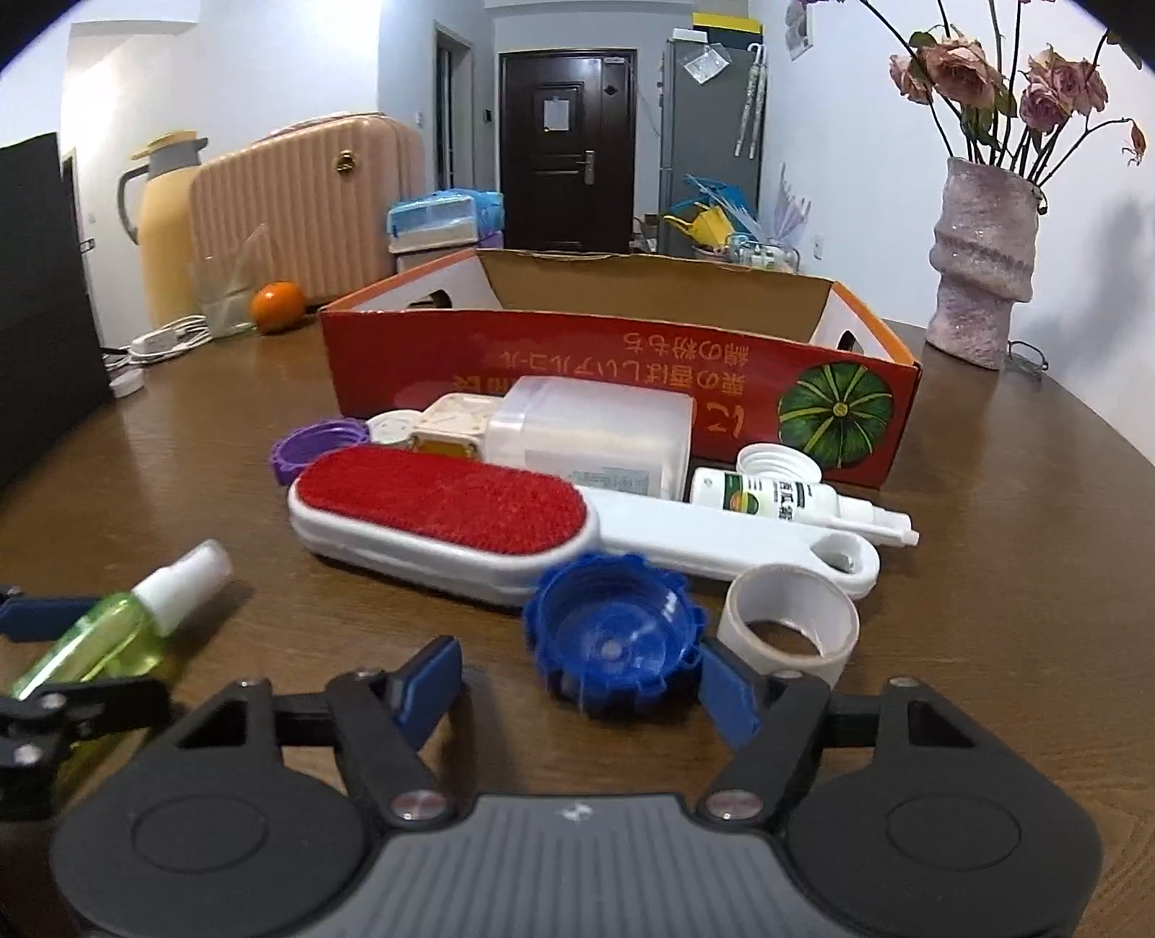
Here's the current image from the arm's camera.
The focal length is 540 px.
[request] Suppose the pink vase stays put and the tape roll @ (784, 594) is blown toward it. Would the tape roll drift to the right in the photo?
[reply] yes
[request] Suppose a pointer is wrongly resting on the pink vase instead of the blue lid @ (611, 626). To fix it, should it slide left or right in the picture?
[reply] left
